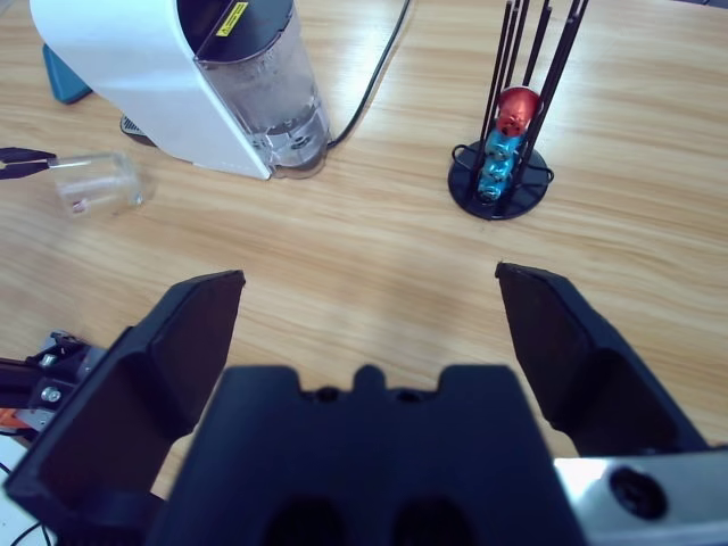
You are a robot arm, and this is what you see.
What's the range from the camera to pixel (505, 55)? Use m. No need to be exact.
Roughly 0.25 m.
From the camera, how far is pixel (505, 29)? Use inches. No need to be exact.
That's 9 in.
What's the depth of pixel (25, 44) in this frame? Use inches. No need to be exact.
Pixel (25, 44) sits about 26 in away.
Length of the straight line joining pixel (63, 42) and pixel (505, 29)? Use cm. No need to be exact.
I'd say 42 cm.
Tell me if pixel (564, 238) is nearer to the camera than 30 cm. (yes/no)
no
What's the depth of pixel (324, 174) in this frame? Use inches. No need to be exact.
Depth: 17 in.
